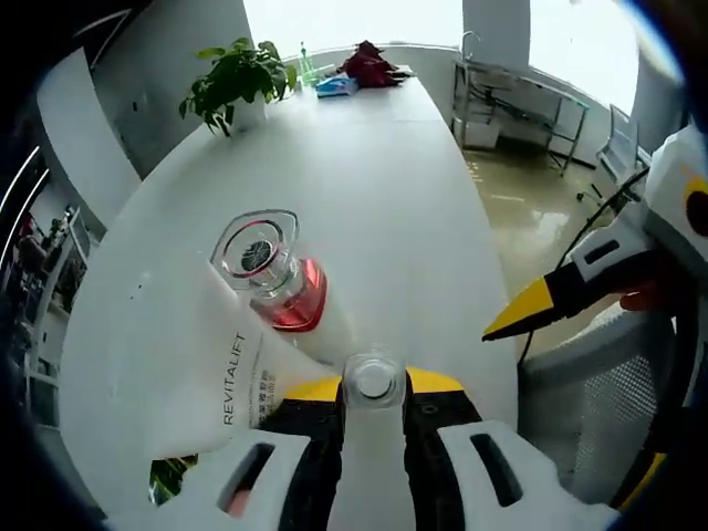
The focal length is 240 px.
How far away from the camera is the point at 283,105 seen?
73.3cm

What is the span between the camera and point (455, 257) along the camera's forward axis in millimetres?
265

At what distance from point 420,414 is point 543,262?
1447 millimetres

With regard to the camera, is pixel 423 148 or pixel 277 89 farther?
pixel 277 89

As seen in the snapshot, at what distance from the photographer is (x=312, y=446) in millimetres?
54

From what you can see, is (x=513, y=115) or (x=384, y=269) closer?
(x=384, y=269)

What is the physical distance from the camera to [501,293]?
230mm

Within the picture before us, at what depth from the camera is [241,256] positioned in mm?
83

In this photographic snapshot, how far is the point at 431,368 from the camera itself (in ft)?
0.65

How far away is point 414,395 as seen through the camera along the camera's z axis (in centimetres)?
7.6

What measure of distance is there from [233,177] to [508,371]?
583mm

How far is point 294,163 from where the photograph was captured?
0.43 metres

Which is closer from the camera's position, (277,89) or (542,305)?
(542,305)

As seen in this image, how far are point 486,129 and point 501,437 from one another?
2118 millimetres

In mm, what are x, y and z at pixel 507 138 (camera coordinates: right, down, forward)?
(1449, -1231, 1696)

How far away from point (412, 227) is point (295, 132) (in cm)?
44.4

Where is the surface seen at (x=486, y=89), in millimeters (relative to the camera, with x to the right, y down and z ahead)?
(1027, -1417, 1270)

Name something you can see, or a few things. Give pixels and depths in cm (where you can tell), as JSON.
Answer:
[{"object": "potted plant", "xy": [238, 77]}, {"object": "red band", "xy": [300, 310]}, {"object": "small clear-capped bottle", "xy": [374, 379]}, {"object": "white box", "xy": [216, 376], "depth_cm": 5.4}]
